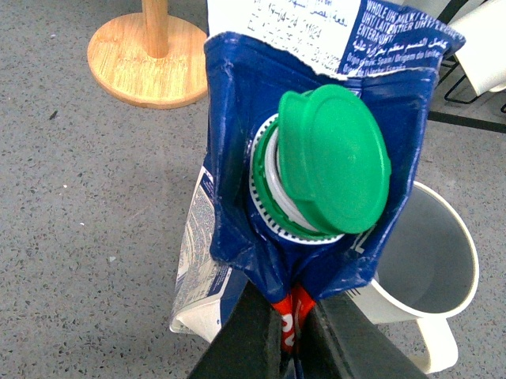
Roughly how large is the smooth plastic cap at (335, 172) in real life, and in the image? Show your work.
Physical size ≈ 3.0 cm
Edge pixels: (320, 87), (346, 233)
Apparent size = √((346 - 320)² + (233 - 87)²) = 148 px
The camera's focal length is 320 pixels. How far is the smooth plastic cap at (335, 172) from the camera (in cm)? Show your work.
Depth = focal length × physical size / apparent size = 320 × 3.0 / 148 = 6.5 cm
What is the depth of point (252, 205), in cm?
7.4
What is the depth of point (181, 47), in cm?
32.9
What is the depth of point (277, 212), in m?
0.069
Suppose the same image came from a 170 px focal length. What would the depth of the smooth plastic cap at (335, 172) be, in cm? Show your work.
Depth = focal length × physical size / apparent size = 170 × 3.0 / 148 = 3.4 cm
